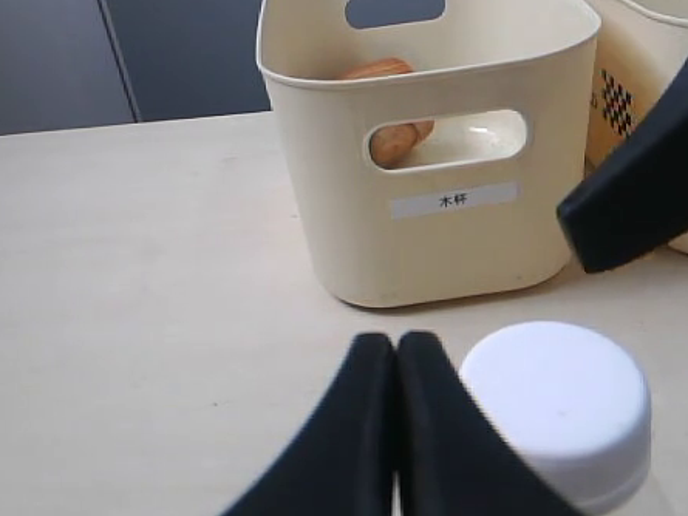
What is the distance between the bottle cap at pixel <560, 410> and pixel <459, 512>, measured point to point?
12.1 cm

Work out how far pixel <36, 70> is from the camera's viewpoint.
102.8 cm

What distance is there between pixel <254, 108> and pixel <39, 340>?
67.6 cm

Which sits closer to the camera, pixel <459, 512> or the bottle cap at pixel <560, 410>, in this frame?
pixel <459, 512>

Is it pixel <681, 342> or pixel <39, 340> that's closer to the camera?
pixel <681, 342>

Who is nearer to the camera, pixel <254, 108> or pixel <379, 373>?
pixel <379, 373>

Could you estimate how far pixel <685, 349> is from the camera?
39.0 cm

